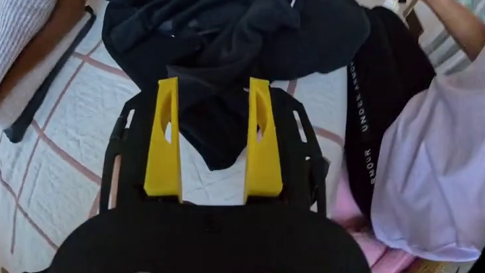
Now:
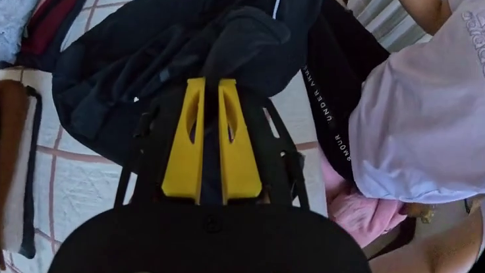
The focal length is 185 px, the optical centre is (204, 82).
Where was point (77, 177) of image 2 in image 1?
[92, 82]
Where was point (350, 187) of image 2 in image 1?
[363, 224]
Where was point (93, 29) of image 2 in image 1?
out of view
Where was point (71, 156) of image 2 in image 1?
[97, 64]
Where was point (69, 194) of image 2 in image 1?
[78, 95]
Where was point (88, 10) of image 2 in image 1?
out of view
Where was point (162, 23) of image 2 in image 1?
out of view
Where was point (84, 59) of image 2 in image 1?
out of view
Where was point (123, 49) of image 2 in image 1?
out of view
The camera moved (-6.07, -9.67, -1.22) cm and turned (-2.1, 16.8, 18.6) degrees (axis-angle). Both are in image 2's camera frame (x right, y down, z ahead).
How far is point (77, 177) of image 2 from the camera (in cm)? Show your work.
Same point in image 1: (92, 82)
Lens distortion: too large to triangulate
Estimated depth ≈ 26.0 cm
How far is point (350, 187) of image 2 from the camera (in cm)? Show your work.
Same point in image 1: (363, 224)
Lens distortion: too large to triangulate
Estimated depth ≈ 38.2 cm
